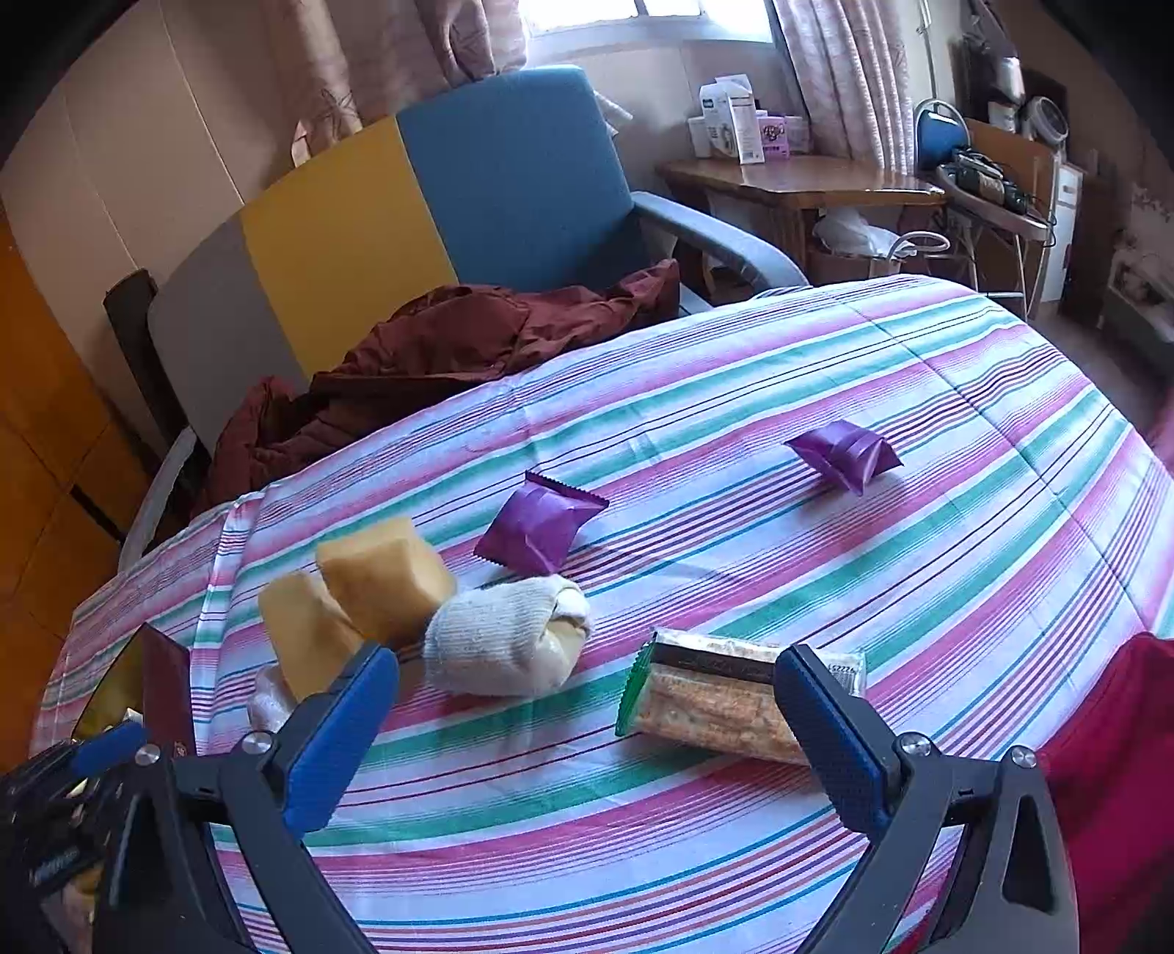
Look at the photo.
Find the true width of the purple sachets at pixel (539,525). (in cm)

4.4 centimeters

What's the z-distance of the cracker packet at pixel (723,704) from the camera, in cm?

16.7 centimeters

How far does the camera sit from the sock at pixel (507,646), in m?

0.185 meters

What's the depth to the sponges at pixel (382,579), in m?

0.210 meters

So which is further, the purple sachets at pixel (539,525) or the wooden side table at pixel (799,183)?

the wooden side table

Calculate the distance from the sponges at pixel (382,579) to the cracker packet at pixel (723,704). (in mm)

170 millimeters

